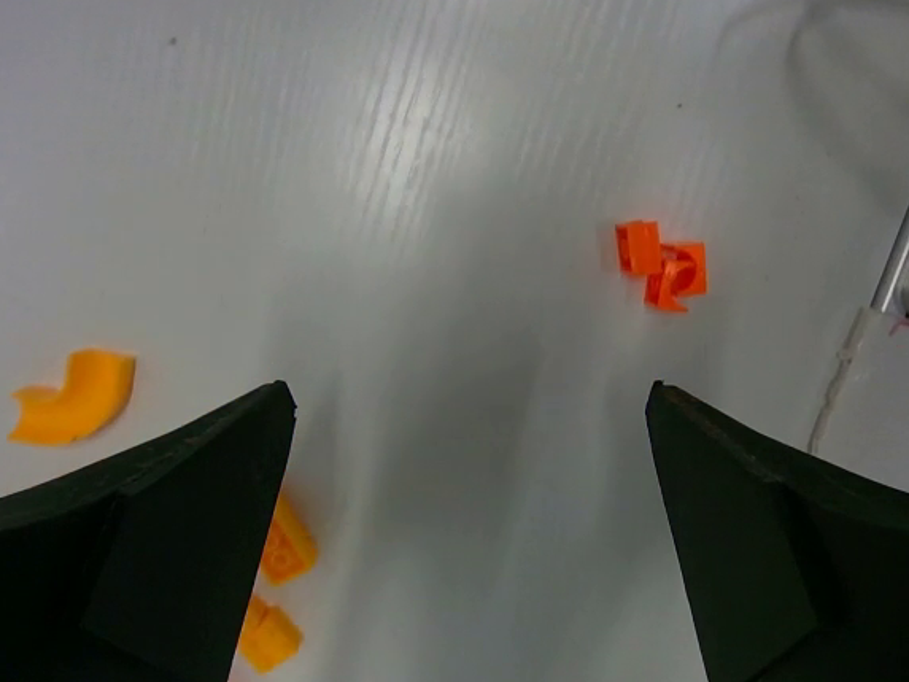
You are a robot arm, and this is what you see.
Splitting the picture with one vertical line so the small orange lego brick near (639, 248) and the curved orange lego near (56, 415) land on different sides, which side gets the curved orange lego near (56, 415): left or right?
A) right
B) left
B

Looking from the camera, where would a wedge on the curved orange lego near (56, 415) stop it from drifting sideways into the small orange lego brick near (639, 248), left or right?
A) left
B) right
B

